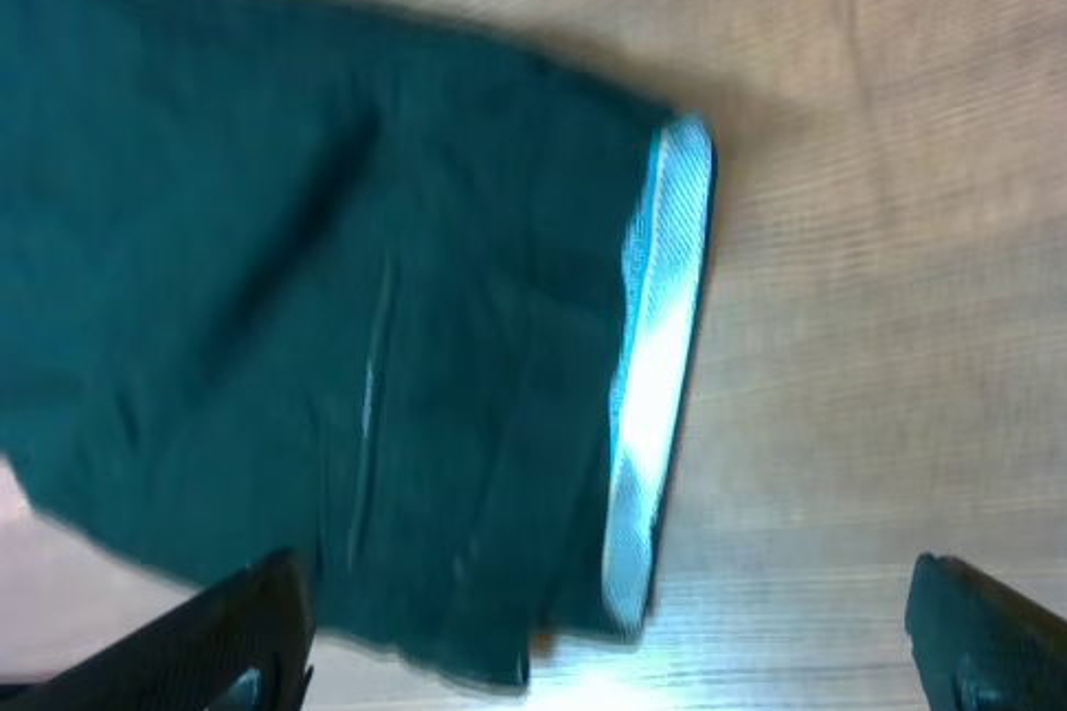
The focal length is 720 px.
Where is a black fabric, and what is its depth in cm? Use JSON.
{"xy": [284, 194], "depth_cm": 29.8}
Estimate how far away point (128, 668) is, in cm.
6.1
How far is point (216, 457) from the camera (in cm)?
33.1
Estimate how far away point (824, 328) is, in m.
0.229
